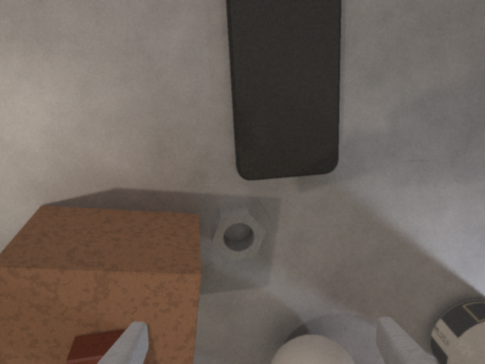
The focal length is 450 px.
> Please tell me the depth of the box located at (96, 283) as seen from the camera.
approx. 23 centimetres
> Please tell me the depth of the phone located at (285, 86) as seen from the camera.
approx. 28 centimetres
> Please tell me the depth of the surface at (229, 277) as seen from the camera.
approx. 33 centimetres
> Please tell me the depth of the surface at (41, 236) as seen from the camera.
approx. 25 centimetres
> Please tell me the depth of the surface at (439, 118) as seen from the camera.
approx. 31 centimetres
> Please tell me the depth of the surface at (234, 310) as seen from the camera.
approx. 34 centimetres
